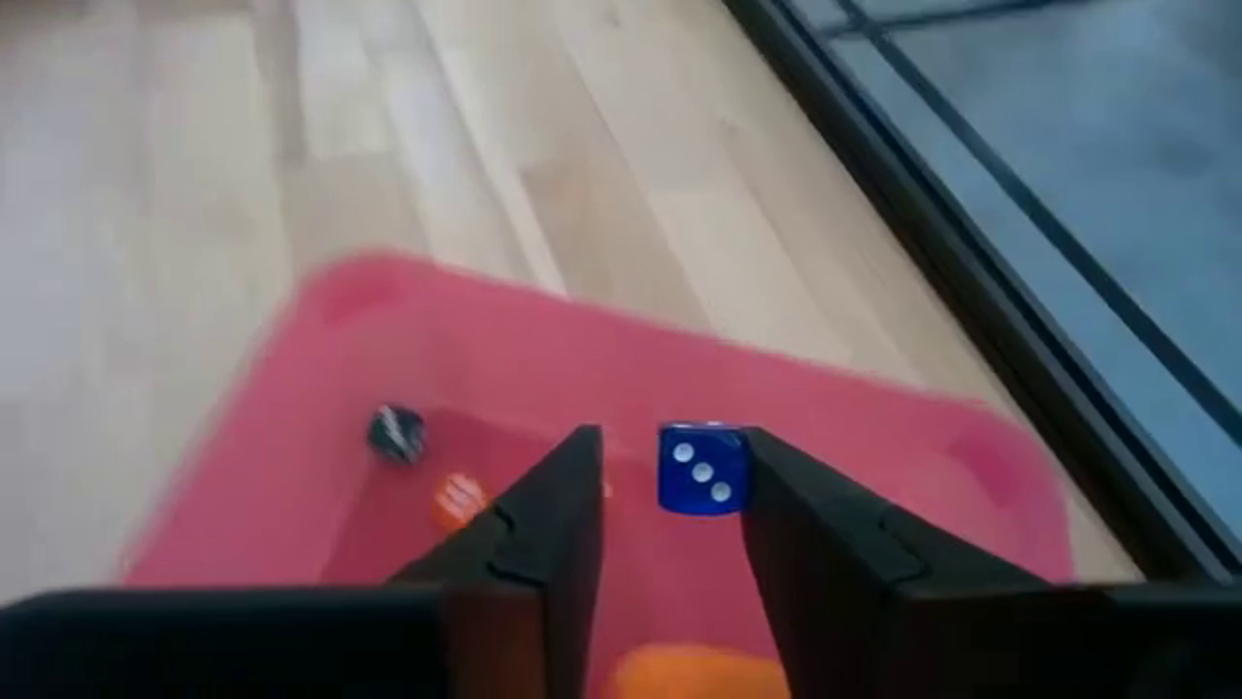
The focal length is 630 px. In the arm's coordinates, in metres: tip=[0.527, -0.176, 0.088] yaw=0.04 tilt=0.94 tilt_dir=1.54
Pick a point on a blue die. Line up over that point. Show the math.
Blue die: at (701, 472)
Where the gripper would land: (679, 457)
Gap right in the picture ≈ 0.002 m
Gap up in the picture ≈ -0.006 m
Picture right, in the arm's axes = (cos(yaw), sin(yaw)) = (cos(0.04), sin(0.04)) = (0.999, 0.040)
Picture up, in the arm's axes = (-sin(yaw), cos(yaw)) = (-0.040, 0.999)
Move = gap right · picture right + gap up · picture up = 0.002 · (0.999, 0.040) + (-0.006) · (-0.040, 0.999) = (0.002, -0.006) m
New position = tip + move = (0.527, -0.176) + (0.002, -0.006) = (0.529, -0.182) m
Distance to move = √(0.002² + (-0.006)²) = 0.006 m
Lined up before the move (within 0.02 m)? 0.006 < 0.02, so yes
